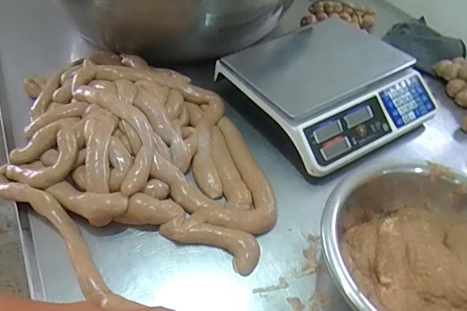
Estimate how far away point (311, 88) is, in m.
0.72
